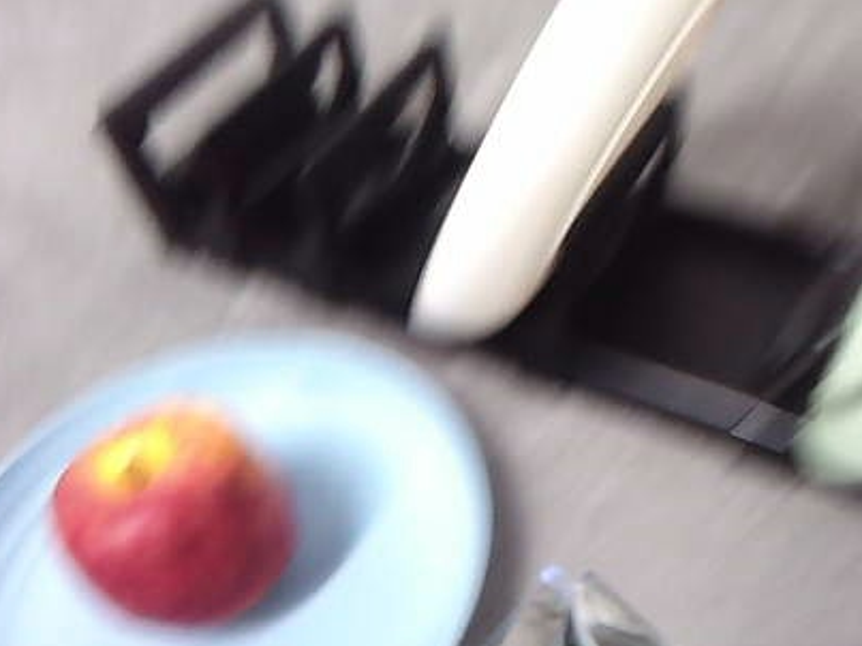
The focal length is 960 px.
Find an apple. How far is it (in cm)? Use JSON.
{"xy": [170, 512], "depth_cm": 30.0}
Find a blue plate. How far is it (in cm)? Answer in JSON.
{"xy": [330, 638], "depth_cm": 33.9}
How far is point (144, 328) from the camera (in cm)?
44.7
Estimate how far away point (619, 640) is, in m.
0.109
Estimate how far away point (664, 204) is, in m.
0.442
